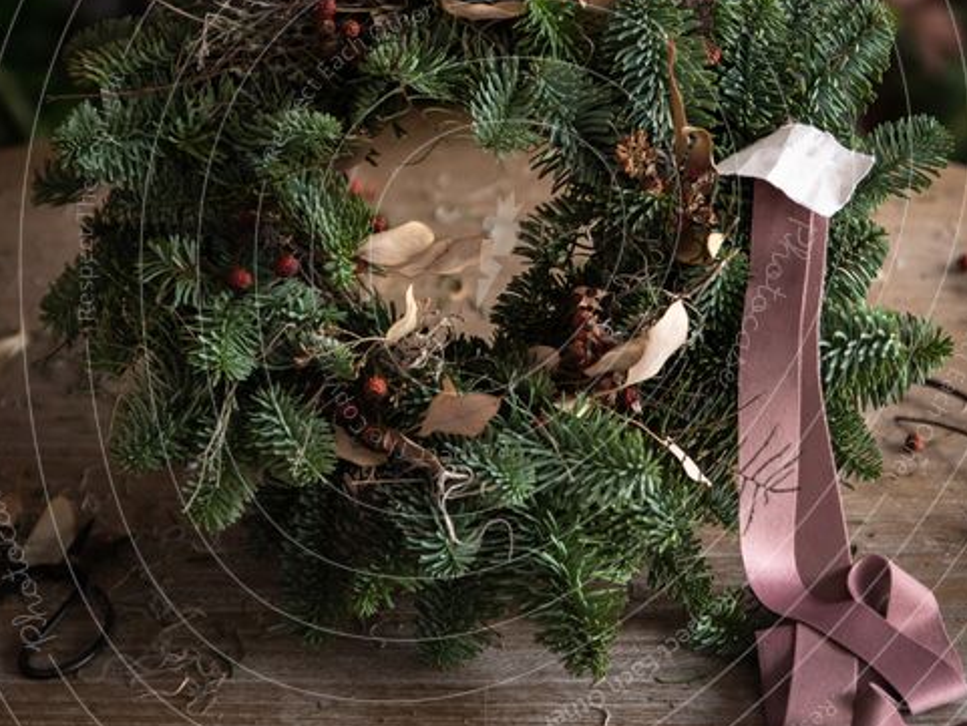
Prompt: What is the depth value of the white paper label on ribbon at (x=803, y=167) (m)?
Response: 0.929 m

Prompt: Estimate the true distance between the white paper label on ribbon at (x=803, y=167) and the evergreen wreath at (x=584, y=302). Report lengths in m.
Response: 0.101 m

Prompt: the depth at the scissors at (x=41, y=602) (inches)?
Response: 39.7 in

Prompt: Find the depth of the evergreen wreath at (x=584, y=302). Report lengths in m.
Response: 0.920 m

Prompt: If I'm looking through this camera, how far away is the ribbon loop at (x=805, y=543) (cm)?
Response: 98.5 cm

